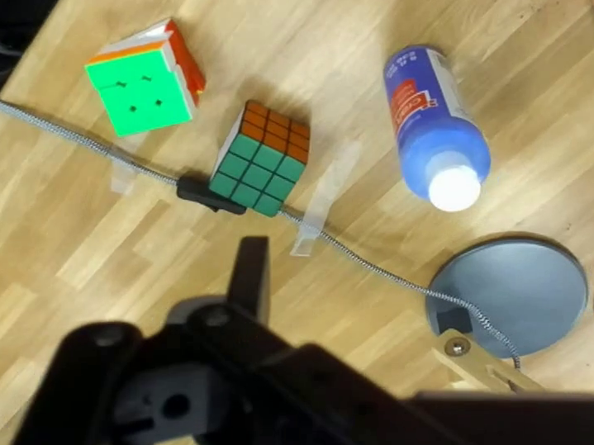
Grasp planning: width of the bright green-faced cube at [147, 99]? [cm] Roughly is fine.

That'd be about 6 cm.

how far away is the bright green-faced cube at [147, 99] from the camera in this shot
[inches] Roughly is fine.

Depth: 16 in.

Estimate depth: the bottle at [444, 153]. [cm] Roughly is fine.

The camera is 32 cm from the bottle at [444, 153].

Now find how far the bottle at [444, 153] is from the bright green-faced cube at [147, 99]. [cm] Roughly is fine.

Estimated: 21 cm.

